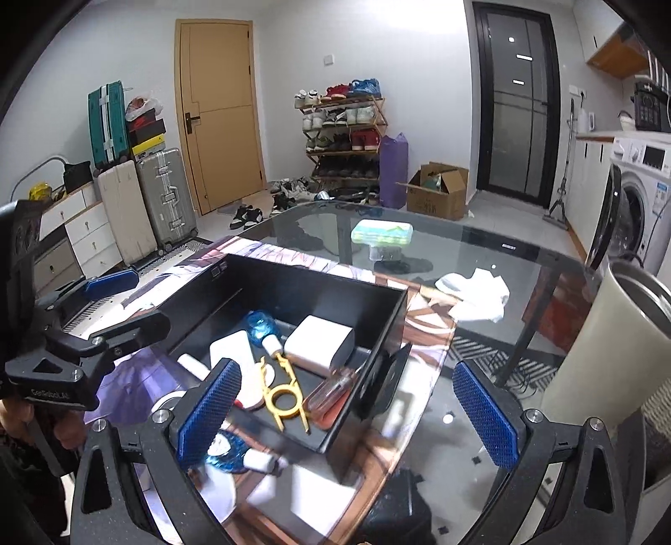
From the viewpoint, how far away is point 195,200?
2.041 metres

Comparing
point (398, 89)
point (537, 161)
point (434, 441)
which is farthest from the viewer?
point (537, 161)

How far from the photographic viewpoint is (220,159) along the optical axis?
2.091 m

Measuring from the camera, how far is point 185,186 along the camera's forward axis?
4.875 ft

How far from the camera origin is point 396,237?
33.2cm

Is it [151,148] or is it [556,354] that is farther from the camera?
[151,148]

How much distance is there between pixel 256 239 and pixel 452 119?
1.741 m

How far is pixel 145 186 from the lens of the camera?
1220mm

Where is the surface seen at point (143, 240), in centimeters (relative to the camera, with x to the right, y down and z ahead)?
(-143.6, -35.0, 136.0)

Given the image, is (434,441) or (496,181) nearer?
(434,441)

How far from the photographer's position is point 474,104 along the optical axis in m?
1.356

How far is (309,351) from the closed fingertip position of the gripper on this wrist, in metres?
0.068

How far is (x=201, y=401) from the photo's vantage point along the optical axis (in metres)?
0.073

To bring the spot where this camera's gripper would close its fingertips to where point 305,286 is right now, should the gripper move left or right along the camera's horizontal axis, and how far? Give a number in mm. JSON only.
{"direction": "left", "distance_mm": 36}

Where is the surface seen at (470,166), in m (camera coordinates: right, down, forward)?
(0.899, -0.910, 1.578)

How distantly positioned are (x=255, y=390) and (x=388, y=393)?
0.113 m

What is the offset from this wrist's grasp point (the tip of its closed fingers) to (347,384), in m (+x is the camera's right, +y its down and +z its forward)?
(-0.002, 0.027, 0.038)

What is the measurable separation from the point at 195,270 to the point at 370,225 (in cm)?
28.4

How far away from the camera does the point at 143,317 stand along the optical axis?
0.360ft

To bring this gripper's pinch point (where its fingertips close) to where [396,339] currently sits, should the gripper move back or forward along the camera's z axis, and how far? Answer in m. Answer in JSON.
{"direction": "forward", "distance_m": 0.044}

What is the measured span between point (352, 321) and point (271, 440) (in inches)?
4.48

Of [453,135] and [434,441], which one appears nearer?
[434,441]

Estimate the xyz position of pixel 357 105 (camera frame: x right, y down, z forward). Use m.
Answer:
(0.069, -1.365, 1.540)

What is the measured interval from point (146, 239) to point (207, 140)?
118.0 centimetres

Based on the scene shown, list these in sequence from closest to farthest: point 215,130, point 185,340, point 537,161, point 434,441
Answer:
point 434,441 < point 185,340 < point 537,161 < point 215,130

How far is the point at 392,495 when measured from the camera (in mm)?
123

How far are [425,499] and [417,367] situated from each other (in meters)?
0.111
